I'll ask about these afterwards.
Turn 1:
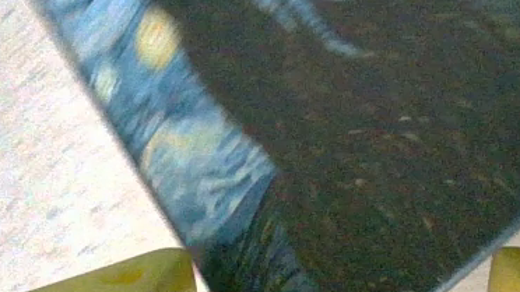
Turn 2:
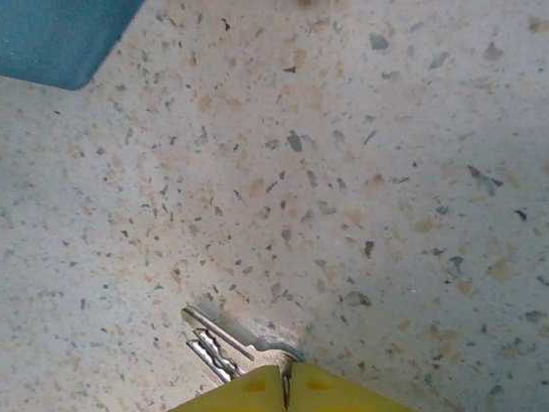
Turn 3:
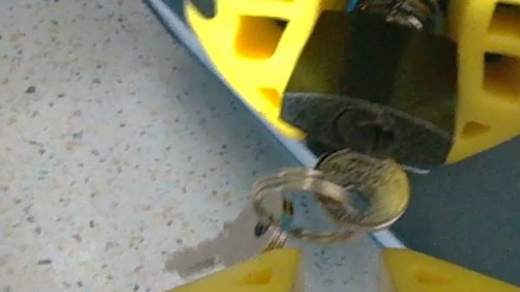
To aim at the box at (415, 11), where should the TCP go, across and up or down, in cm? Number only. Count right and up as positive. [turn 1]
+1.1, +4.4
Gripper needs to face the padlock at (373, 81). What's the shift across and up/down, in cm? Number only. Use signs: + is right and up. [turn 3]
+0.6, +2.8
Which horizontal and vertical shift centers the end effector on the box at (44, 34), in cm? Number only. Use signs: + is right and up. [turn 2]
-6.1, +7.6
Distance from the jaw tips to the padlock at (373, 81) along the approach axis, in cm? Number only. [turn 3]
1.8
